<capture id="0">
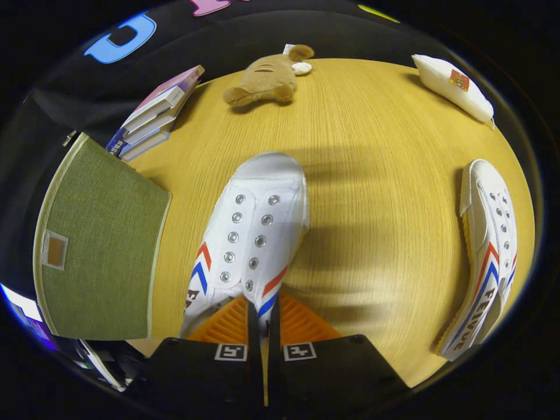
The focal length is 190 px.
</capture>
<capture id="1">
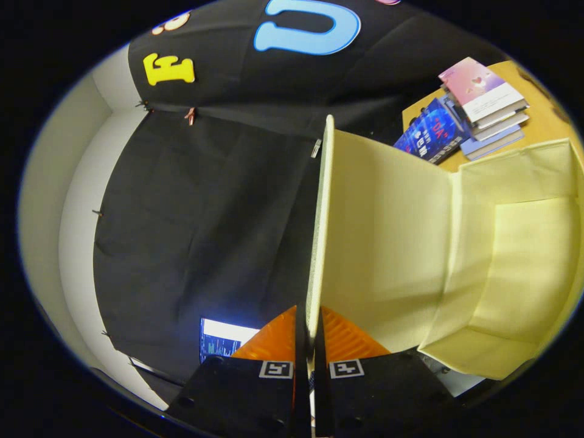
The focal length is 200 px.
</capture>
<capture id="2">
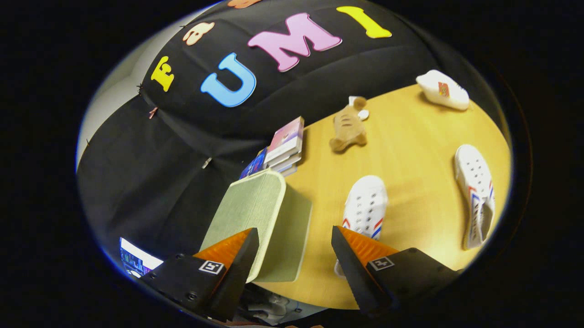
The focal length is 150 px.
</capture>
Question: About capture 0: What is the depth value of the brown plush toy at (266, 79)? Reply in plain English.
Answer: In camera coordinates, the brown plush toy at (266, 79) has a depth of 0.242 m.

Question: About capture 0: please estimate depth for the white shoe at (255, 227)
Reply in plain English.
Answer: Seen from the camera, the white shoe at (255, 227) lies at a depth of 0.137 m.

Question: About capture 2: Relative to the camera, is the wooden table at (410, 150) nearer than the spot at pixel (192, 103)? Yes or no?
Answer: Yes

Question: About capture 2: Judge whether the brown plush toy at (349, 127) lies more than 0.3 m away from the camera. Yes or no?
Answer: Yes

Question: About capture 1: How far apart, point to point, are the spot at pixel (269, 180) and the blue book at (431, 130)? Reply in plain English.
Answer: The estimated distance from the blue book at (431, 130) to the spot at pixel (269, 180) is 0.701 m.

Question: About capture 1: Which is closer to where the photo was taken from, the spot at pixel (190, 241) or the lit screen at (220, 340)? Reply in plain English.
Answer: Of the spot at pixel (190, 241) and the lit screen at (220, 340), the one in front from the camera's view is the lit screen at (220, 340).

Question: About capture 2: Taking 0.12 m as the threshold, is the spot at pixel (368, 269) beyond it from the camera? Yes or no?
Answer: No

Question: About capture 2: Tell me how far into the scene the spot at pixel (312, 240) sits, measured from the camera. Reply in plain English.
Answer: Looking through the camera, the spot at pixel (312, 240) is about 0.320 m away.

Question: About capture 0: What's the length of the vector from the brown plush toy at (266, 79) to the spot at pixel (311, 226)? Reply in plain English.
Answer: In the real scene, the brown plush toy at (266, 79) and the spot at pixel (311, 226) are separated by 0.275 m, point to point.

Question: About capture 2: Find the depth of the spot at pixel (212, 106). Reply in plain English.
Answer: The spot at pixel (212, 106) appears at a camera distance of 0.765 m.

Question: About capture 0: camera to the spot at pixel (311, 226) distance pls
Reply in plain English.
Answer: The estimated depth of the spot at pixel (311, 226) from the camera is 0.181 m.

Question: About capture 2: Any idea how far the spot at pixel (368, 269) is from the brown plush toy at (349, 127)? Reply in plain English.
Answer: Measured point to point, the spot at pixel (368, 269) and the brown plush toy at (349, 127) are 0.442 m apart.

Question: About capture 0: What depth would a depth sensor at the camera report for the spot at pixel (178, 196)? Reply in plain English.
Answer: The range from the camera to the spot at pixel (178, 196) is 0.255 m.

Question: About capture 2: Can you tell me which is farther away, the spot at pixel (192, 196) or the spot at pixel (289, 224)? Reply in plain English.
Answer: Of the two, the spot at pixel (192, 196) and the spot at pixel (289, 224), the farther is the spot at pixel (192, 196).

